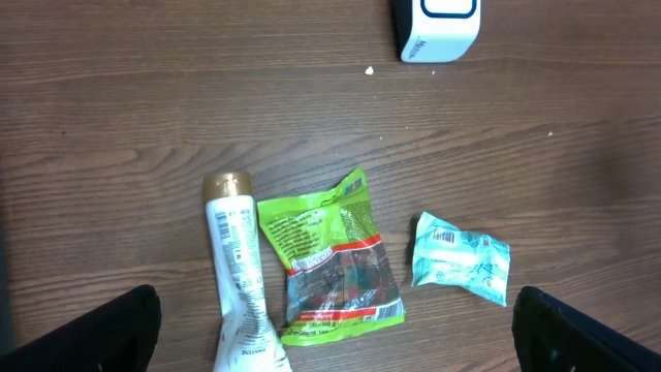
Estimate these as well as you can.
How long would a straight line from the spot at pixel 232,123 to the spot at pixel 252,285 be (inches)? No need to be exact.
~7 inches
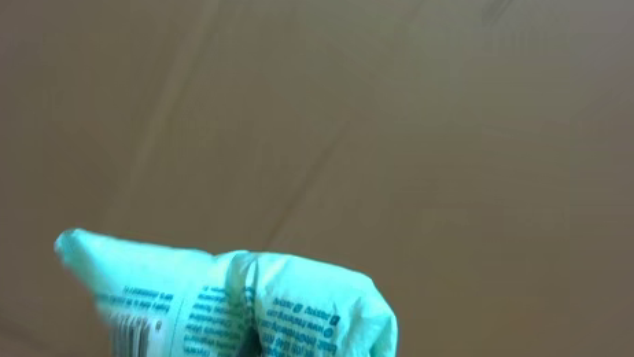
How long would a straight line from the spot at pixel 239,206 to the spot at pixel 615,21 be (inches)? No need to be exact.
~13 inches
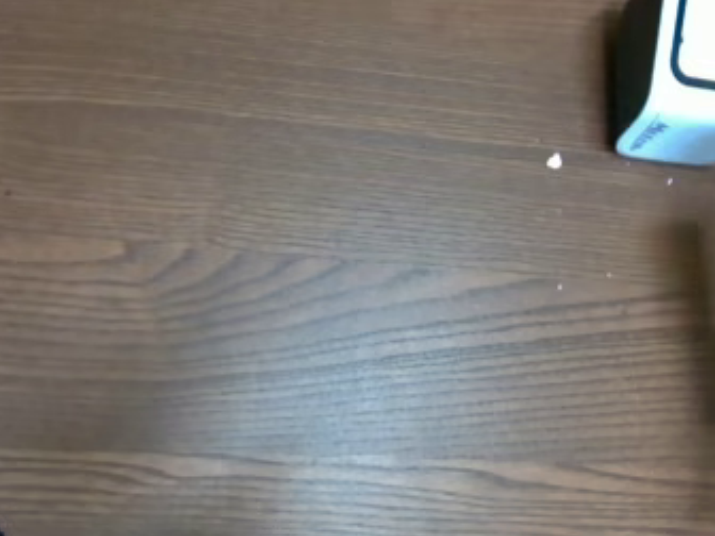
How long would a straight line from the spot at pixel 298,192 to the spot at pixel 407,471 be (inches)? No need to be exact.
~7 inches
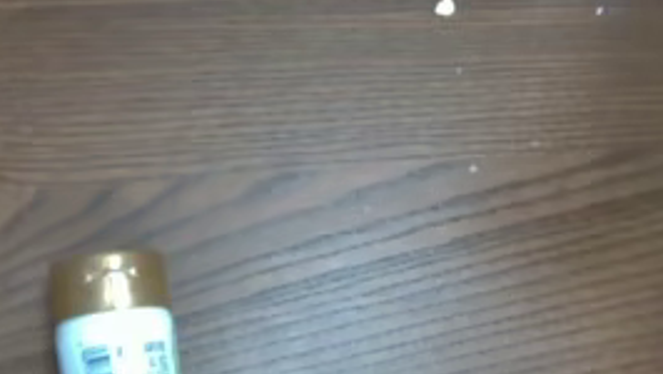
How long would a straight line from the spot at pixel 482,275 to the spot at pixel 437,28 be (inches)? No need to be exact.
~5 inches
